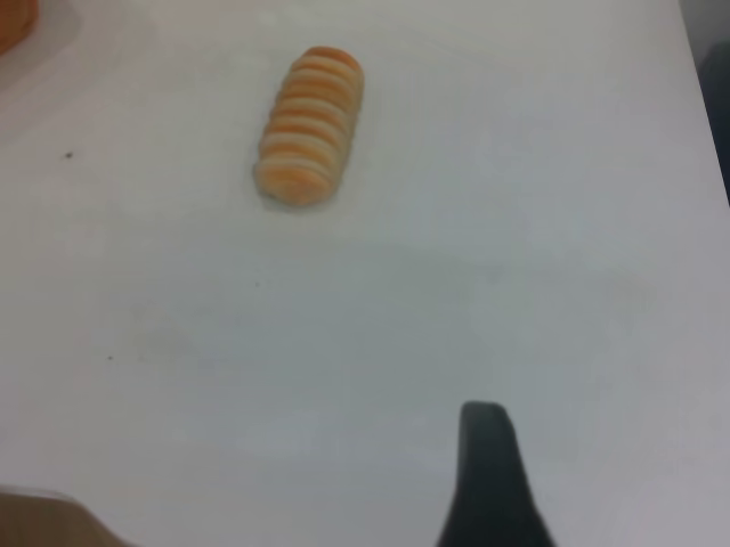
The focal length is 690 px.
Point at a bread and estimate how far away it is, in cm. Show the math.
Pixel: (308, 133)
Endpoints: (271, 113), (351, 140)
Apparent span = sqrt((351 - 271)^2 + (140 - 113)^2) = 84 px
Physical span: about 6.2 cm
Distance from the camera = focal length * physical span / apparent span = 690 * 6.2 / 84 = 50.9 cm
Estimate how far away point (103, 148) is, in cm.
52.2
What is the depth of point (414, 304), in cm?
47.9
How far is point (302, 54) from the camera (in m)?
0.595
